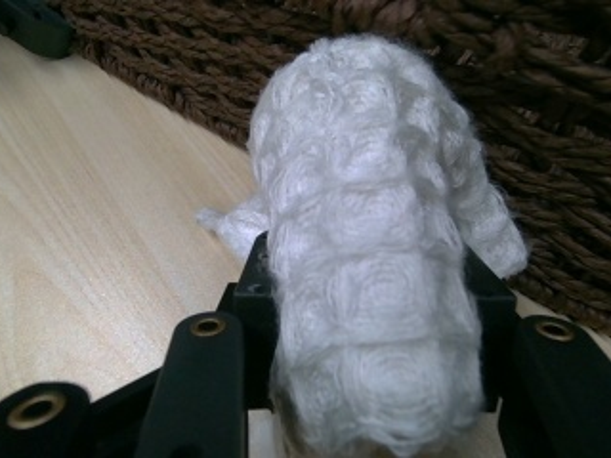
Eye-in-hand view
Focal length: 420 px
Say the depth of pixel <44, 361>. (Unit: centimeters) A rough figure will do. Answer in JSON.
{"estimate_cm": 12}
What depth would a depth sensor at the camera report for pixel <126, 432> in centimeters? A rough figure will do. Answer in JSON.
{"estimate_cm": 6}
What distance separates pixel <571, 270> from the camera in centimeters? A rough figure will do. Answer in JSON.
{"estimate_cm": 11}
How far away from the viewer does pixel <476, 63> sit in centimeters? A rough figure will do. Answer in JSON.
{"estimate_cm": 8}
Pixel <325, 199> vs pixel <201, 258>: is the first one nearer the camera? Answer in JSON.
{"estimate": true}
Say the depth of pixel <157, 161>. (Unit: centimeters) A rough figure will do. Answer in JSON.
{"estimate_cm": 16}
